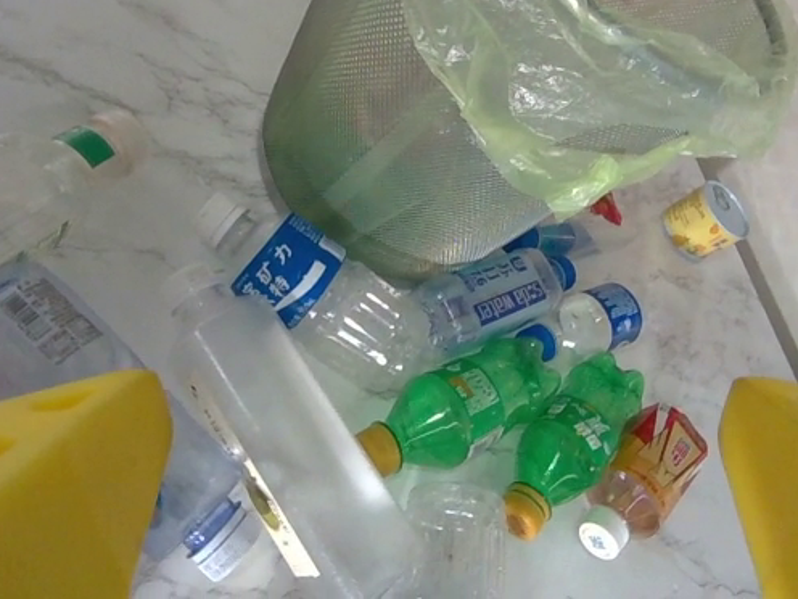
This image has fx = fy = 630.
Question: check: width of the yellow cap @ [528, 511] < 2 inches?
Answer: Yes

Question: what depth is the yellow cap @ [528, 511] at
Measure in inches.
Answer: 15.8 inches

